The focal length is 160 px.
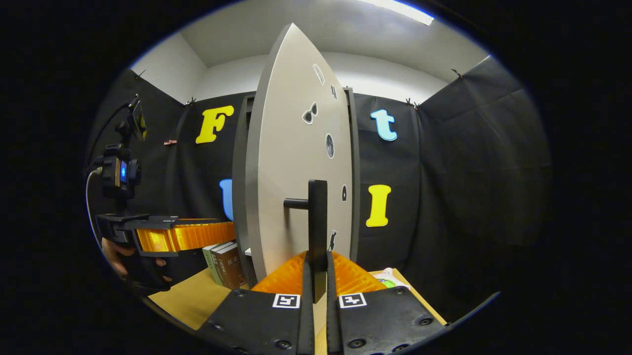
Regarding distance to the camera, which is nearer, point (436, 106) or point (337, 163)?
point (337, 163)

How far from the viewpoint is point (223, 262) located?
495 millimetres

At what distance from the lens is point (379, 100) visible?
3.177ft

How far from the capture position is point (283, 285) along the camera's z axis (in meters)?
0.079

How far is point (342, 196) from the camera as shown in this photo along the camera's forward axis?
331 mm

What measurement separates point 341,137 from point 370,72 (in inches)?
53.76

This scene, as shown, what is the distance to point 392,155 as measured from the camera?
921mm

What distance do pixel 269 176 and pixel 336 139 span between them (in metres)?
0.222

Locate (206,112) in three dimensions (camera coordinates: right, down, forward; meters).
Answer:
(-0.833, -0.586, 0.864)

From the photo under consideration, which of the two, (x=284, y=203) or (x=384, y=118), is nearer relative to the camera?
(x=284, y=203)

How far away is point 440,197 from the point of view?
2.455ft

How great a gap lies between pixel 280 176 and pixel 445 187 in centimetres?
97.2

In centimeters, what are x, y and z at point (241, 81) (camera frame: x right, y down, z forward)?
(-66.1, -99.4, 99.6)

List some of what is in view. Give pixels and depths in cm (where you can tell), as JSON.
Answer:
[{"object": "door", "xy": [292, 173]}, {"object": "white-and-green packet", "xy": [390, 281], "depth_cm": 50.7}]

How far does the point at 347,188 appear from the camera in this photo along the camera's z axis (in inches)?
14.92

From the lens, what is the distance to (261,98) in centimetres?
11.9

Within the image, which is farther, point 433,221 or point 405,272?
point 405,272

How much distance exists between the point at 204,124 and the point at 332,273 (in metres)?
1.238
